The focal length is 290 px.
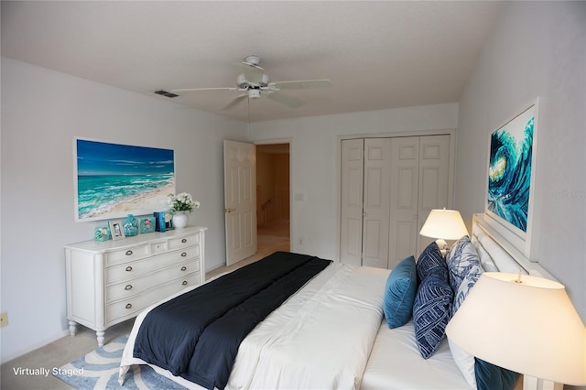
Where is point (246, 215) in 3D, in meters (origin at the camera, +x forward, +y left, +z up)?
(5.16, 0.81, -0.36)

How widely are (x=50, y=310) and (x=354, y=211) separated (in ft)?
12.6

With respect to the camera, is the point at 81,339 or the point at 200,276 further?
the point at 200,276

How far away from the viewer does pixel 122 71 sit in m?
2.70

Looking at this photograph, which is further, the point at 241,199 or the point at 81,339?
the point at 241,199

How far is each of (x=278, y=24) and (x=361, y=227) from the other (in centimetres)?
337

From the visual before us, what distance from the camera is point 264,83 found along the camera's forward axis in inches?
91.6

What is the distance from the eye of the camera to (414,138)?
419cm

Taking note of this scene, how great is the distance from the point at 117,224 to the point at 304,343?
2.47 m

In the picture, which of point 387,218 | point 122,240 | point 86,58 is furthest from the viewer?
point 387,218

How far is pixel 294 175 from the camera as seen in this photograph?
5.03m

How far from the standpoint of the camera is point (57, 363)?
233 cm

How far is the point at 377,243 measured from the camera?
4.51 meters

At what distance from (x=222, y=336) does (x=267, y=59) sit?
206 centimetres

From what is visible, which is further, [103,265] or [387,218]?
[387,218]

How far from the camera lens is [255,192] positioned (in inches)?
213

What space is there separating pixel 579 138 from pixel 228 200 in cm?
426

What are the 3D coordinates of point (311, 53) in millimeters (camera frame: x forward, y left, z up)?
(2309, -148, 1114)

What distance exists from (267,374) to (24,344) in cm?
242

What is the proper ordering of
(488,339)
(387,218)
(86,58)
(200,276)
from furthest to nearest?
1. (387,218)
2. (200,276)
3. (86,58)
4. (488,339)

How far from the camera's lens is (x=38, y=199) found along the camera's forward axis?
257cm

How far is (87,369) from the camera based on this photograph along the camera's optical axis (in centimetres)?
223

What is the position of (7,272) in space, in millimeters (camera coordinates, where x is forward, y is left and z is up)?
(2404, 2340, -635)
